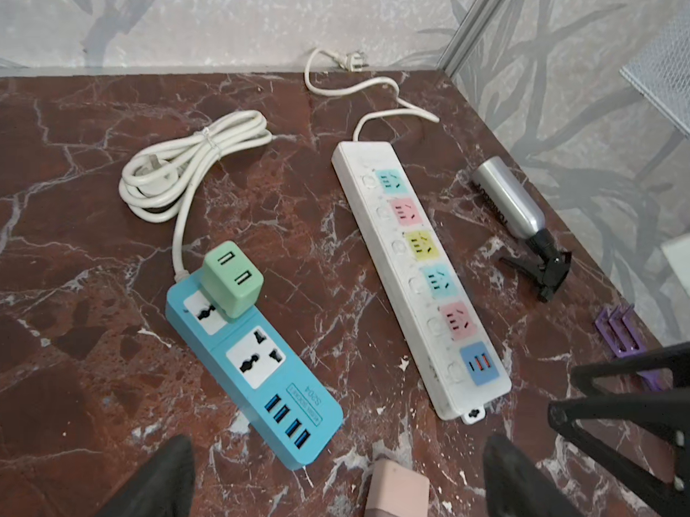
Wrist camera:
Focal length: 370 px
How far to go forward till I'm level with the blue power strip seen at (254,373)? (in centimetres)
Roughly 15 centimetres.
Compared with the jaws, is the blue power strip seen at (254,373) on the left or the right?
I'd say left.
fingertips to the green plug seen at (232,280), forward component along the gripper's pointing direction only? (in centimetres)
Approx. 16 centimetres.
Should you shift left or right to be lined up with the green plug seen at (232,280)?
left
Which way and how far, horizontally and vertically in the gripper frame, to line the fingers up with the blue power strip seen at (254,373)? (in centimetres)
Move 6 centimetres to the left and 12 centimetres down.
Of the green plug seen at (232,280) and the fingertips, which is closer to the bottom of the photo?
The fingertips are closer to the bottom edge than the green plug seen at (232,280).
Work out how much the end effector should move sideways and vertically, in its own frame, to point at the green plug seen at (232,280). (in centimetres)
The alignment correction needed for the green plug seen at (232,280) in the gripper's own frame is 7 centimetres to the left and 5 centimetres down.
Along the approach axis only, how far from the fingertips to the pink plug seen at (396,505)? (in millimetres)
I'd say 100 millimetres.
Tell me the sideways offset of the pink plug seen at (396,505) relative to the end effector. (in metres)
Probably 0.04 metres to the right.
